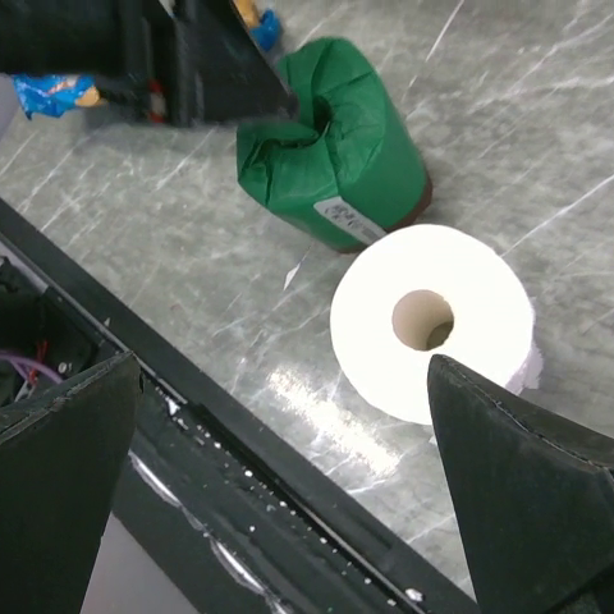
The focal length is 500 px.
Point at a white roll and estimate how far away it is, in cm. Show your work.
Position in the image: (431, 320)
Opposite edges: (335, 354), (523, 289)
Size in pixels = √((523 − 335)² + (354 − 289)²) = 199 px
True size ≈ 10.8 cm
Distance = focal length × true size ÷ size in pixels = 500 × 10.8 ÷ 199 = 27.1 cm
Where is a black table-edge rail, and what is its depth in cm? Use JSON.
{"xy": [264, 499], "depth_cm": 40.4}
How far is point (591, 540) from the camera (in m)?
0.065
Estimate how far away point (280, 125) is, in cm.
32.9
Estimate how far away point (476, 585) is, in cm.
10.9
